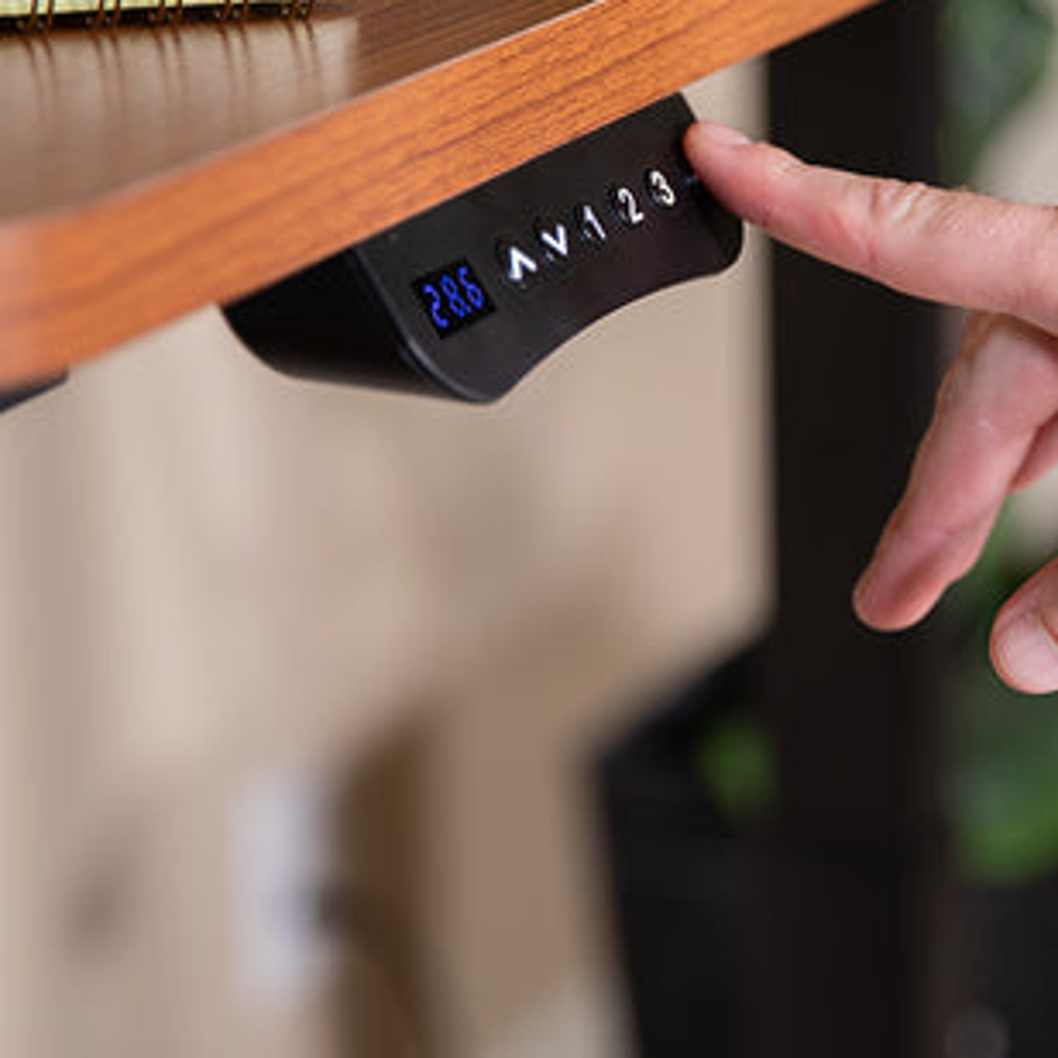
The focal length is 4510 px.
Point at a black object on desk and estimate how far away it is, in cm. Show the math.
Location: (499, 269)
Endpoints: (266, 358), (705, 194)
Size in the image = sqrt((705 - 266)^2 + (358 - 194)^2) = 469 px
Actual size ≈ 9.5 cm
Depth = focal length * actual size / size in the image = 4510 * 9.5 / 469 = 91.4 cm
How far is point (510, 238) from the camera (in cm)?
91.4
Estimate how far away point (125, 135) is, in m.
0.802
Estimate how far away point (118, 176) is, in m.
0.778
